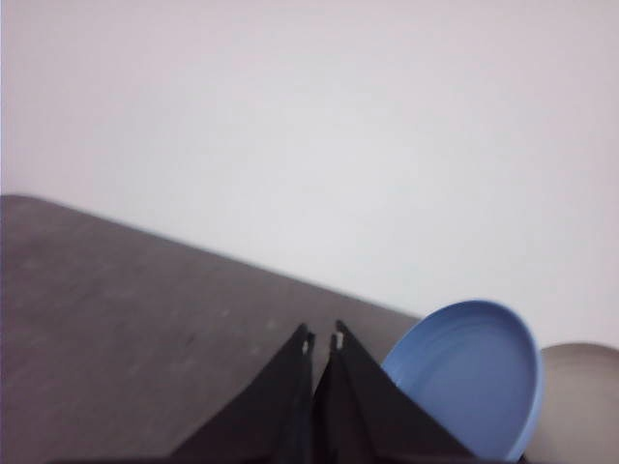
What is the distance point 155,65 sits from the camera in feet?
2.199

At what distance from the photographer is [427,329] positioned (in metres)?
0.469

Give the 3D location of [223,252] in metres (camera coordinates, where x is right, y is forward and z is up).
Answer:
(-0.172, 0.770, -0.037)

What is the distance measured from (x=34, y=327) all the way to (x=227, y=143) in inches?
15.21

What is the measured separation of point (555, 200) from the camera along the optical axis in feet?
2.501

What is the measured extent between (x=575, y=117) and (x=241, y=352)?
63.7 cm

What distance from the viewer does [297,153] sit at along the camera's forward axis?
2.365ft

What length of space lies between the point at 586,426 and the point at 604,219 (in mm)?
479

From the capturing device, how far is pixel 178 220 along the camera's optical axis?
75.1cm

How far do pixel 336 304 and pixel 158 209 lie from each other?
0.343 meters

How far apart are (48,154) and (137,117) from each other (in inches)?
6.19

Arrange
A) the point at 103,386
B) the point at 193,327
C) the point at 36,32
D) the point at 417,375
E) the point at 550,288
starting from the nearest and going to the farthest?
the point at 103,386 < the point at 417,375 < the point at 193,327 < the point at 36,32 < the point at 550,288

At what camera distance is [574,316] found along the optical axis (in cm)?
83.9

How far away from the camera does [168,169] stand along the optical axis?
72.2 cm

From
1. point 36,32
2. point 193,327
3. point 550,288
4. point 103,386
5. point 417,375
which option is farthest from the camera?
point 550,288

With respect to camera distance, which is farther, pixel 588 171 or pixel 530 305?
pixel 530 305

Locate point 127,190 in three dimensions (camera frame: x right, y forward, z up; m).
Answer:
(-0.323, 0.730, 0.067)

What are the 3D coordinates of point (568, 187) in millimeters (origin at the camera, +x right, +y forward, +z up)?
(420, 755, 76)

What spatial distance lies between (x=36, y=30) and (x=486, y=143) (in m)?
0.713

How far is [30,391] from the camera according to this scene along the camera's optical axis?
363mm

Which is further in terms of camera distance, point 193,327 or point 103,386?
point 193,327

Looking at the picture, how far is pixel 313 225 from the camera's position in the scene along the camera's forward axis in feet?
2.499

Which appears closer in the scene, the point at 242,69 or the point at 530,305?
the point at 242,69
